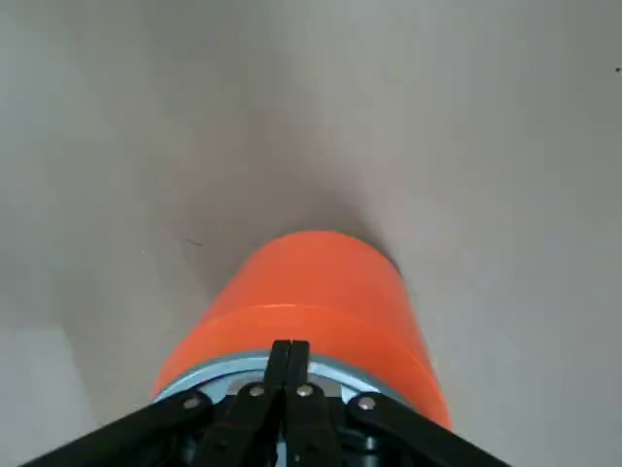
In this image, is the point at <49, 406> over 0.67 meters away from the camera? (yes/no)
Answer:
no
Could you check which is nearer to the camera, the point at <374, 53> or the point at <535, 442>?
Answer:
point at <374, 53>
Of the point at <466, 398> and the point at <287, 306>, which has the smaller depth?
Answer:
point at <287, 306>
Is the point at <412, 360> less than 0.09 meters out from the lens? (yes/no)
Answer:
no
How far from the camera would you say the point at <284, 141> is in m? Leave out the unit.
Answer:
0.339
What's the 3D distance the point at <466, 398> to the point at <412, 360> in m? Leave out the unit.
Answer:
0.247
